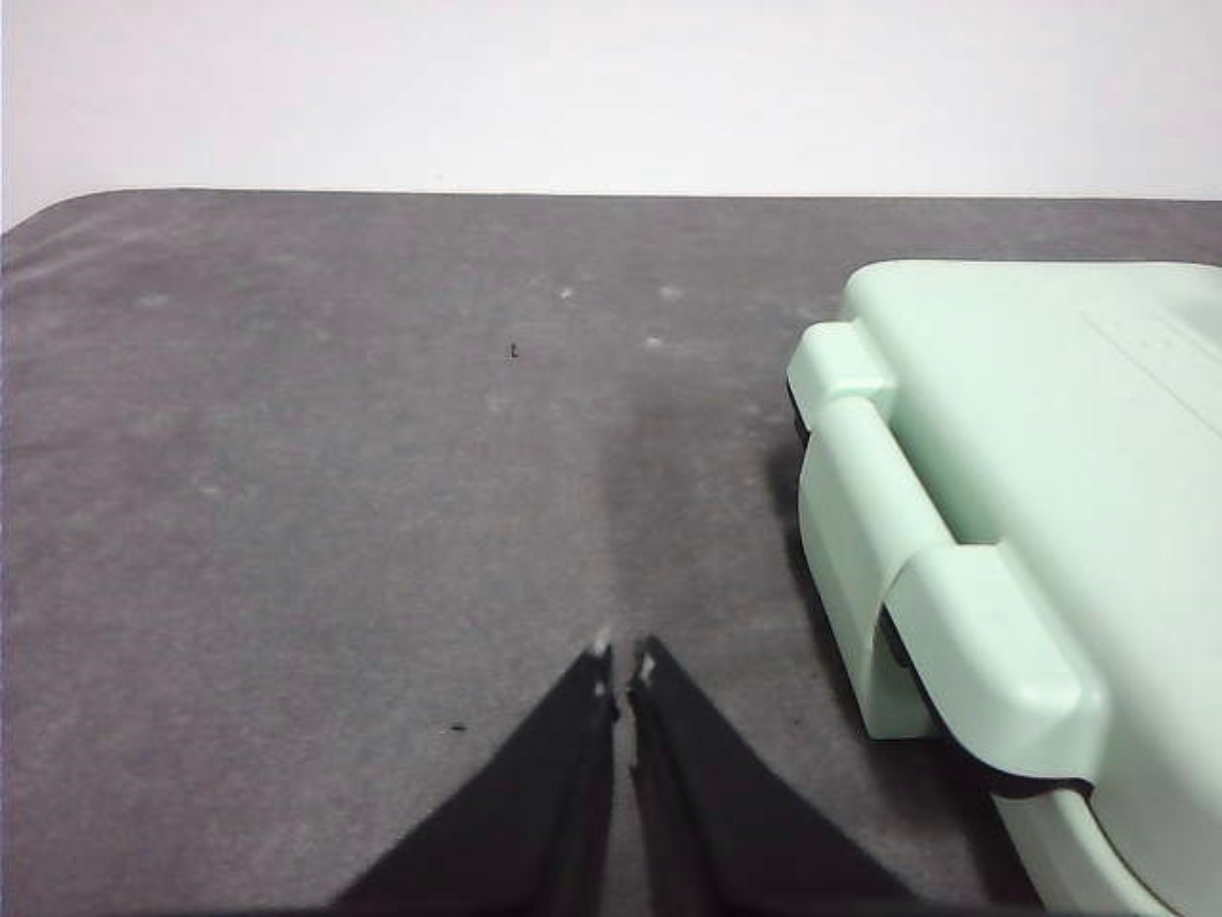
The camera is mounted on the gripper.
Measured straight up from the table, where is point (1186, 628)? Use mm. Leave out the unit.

88

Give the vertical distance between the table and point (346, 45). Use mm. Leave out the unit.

103

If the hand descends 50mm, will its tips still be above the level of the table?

yes

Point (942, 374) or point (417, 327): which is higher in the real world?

point (942, 374)

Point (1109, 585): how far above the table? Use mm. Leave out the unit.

87

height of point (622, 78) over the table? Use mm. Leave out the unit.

85

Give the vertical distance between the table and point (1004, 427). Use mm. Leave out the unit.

87

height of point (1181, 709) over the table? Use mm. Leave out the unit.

85

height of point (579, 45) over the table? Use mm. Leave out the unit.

107

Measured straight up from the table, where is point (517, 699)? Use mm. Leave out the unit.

0

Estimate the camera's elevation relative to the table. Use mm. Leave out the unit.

206

